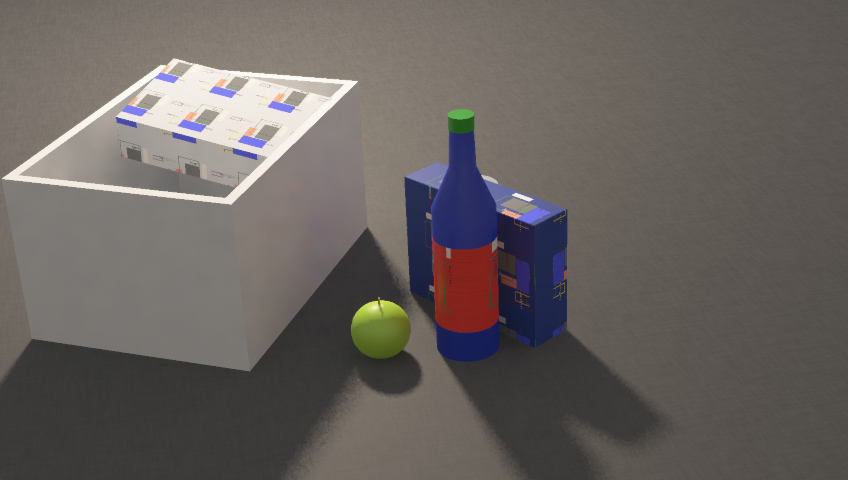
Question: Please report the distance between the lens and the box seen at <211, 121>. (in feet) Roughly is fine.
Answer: ~6 feet

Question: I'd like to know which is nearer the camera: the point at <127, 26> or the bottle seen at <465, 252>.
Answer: The bottle seen at <465, 252>

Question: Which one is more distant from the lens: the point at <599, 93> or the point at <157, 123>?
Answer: The point at <599, 93>

